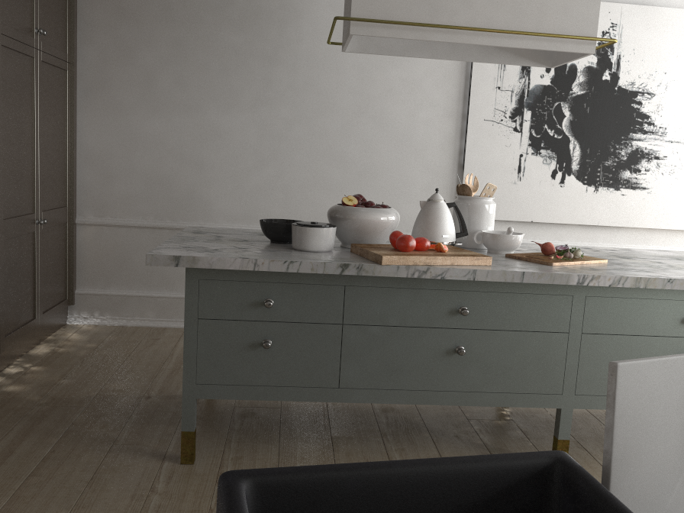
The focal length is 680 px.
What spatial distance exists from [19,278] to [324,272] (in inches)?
72.8

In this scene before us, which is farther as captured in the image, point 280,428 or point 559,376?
point 280,428

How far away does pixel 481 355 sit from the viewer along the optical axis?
7.55ft

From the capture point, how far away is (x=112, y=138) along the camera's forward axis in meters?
3.91

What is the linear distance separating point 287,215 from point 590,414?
2.02m

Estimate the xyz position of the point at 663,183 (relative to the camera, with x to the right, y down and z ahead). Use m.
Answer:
(1.98, -0.45, 4.14)

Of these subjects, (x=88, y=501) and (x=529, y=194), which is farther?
(x=529, y=194)

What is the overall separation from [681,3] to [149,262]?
11.9 ft

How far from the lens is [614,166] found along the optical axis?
4.10m

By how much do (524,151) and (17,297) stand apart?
2873mm

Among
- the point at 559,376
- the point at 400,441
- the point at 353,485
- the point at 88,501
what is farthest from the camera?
the point at 400,441

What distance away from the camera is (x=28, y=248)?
334 centimetres

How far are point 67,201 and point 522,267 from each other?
107 inches

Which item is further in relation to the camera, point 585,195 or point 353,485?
point 585,195

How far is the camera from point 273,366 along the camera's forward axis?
225 centimetres

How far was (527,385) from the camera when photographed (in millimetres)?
2328

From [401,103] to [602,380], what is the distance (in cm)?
220

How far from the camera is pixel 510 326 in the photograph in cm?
229

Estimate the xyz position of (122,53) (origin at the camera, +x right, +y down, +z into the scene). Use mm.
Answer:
(-1239, -1145, 3850)

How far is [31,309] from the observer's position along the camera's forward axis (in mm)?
3415

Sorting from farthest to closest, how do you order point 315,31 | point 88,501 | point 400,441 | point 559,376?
point 315,31 > point 400,441 > point 559,376 > point 88,501

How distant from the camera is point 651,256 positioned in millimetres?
2832

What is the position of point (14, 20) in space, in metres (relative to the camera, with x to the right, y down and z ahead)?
(-1.46, -1.06, 3.05)
